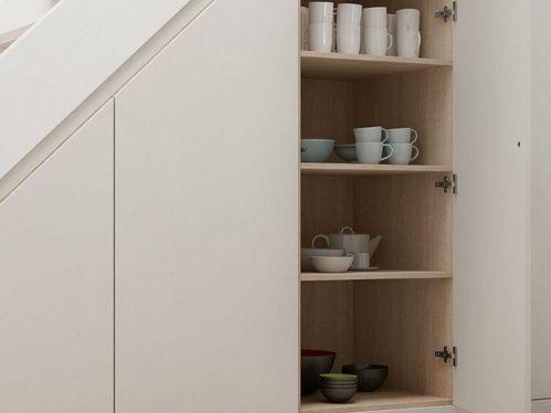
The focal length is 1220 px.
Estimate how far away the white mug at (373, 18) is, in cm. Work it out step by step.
Edges: (362, 17), (386, 17)
True size ≈ 7.3 cm
Size in the image = 386 − 362 = 24 px
Distance from the camera = focal length × true size ÷ size in the image = 1220 × 7.3 ÷ 24 = 371.1 cm
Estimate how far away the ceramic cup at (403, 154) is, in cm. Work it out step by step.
Edges: (389, 154), (418, 154)
True size ≈ 8.8 cm
Size in the image = 418 − 389 = 29 px
Distance from the camera = focal length × true size ÷ size in the image = 1220 × 8.8 ÷ 29 = 370.2 cm
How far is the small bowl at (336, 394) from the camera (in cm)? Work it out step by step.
Edges: (320, 389), (356, 393)
True size ≈ 10.2 cm
Size in the image = √((356 − 320)² + (393 − 389)²) = 36 px
Distance from the camera = focal length × true size ÷ size in the image = 1220 × 10.2 ÷ 36 = 345.7 cm
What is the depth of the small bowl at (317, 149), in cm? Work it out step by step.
Edges: (300, 150), (334, 150)
True size ≈ 10.0 cm
Size in the image = 334 − 300 = 34 px
Distance from the camera = focal length × true size ÷ size in the image = 1220 × 10.0 ÷ 34 = 358.8 cm
